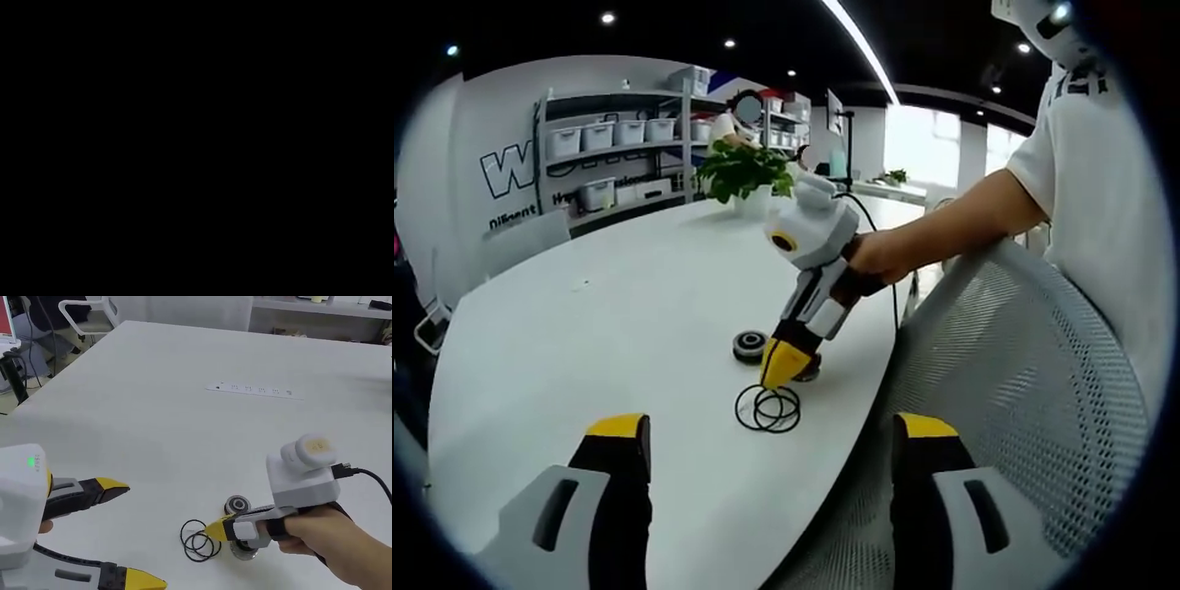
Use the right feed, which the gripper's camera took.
For this photo, is the spot at pixel (583, 181) or the spot at pixel (638, 409) closer to the camera? the spot at pixel (638, 409)
Distance from camera: which is greater, the spot at pixel (875, 487) or the spot at pixel (913, 324)? the spot at pixel (913, 324)
Camera-wise, the spot at pixel (922, 382) or the spot at pixel (856, 137), which is closer? the spot at pixel (922, 382)
So how far away from us is the spot at pixel (845, 505) in this picture in meters? 0.158 m
